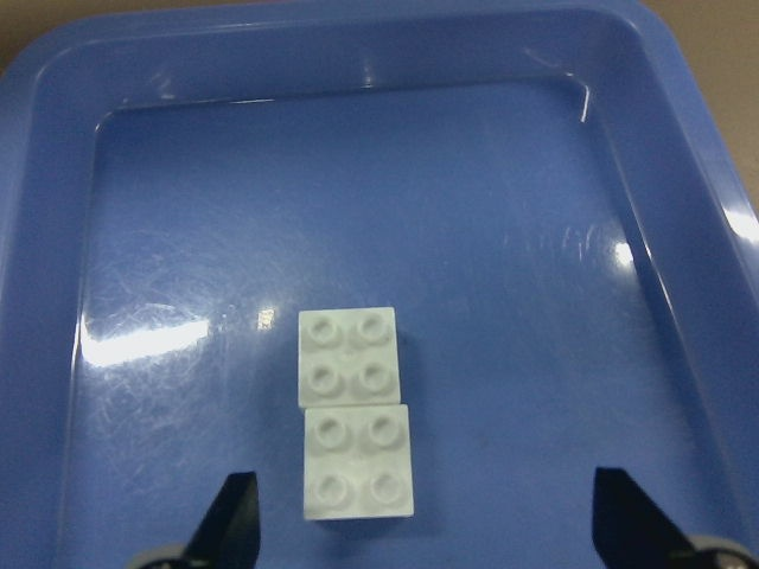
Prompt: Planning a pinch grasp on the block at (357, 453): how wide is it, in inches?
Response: Somewhere near 1.2 inches.

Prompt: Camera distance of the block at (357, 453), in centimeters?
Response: It's about 16.4 centimeters away.

